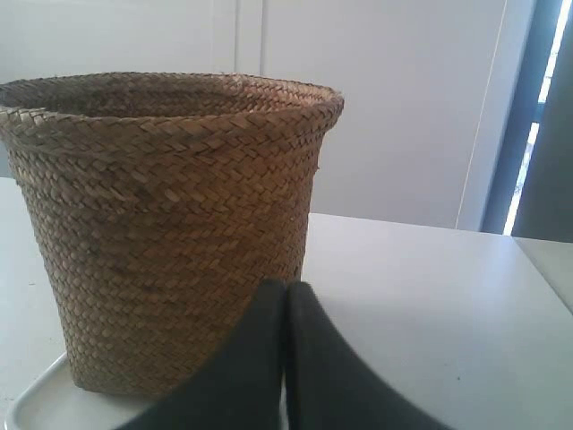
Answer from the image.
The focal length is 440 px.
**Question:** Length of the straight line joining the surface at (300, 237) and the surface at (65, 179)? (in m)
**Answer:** 0.171 m.

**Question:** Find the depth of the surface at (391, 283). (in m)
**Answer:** 0.561 m.

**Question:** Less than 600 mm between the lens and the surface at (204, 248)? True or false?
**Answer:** True.

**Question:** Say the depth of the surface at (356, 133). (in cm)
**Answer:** 110.0 cm.

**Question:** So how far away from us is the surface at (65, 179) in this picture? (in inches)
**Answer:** 10.3 in.

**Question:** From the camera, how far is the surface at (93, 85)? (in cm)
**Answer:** 42.2 cm.

